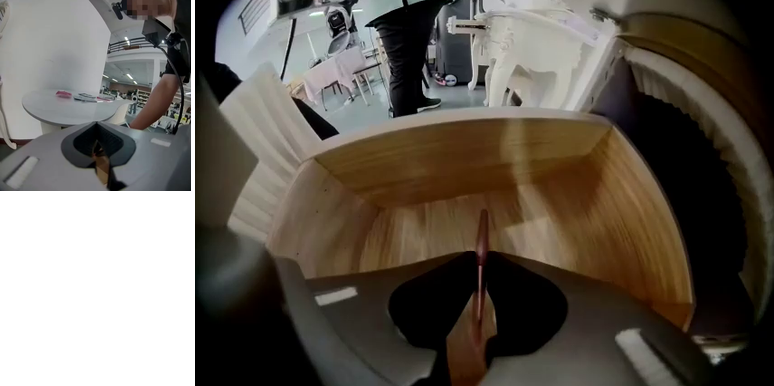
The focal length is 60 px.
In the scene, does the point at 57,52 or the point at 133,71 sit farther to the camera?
the point at 133,71

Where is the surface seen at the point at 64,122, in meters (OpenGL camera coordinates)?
(-0.079, -0.070, -0.140)

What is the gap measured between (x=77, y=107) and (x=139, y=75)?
5179 mm

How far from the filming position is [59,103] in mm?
238

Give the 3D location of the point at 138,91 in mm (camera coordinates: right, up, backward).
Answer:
(3945, 311, -4893)

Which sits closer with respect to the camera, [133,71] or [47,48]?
[47,48]

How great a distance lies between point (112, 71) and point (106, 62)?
1.55 meters

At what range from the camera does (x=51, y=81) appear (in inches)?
21.13

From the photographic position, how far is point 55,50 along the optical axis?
473 millimetres

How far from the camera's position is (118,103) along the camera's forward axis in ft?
1.71

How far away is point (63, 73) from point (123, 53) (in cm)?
285.9

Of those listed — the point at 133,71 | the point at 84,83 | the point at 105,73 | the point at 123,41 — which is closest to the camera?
the point at 84,83

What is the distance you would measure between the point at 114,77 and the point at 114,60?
2492mm

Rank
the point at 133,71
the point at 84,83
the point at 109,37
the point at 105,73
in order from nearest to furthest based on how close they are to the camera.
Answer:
the point at 84,83 < the point at 109,37 < the point at 133,71 < the point at 105,73

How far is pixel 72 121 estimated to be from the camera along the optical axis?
157 mm

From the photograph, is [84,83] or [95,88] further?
[95,88]

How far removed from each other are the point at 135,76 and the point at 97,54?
4.80m

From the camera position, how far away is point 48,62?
18.39 inches

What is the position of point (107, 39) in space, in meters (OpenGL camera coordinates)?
(0.236, 1.051, -0.902)

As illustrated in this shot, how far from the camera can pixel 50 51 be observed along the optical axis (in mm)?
444

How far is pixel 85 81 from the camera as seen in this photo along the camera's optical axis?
0.82 m

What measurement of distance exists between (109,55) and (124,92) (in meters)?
3.87

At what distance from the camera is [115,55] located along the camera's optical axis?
2562 millimetres
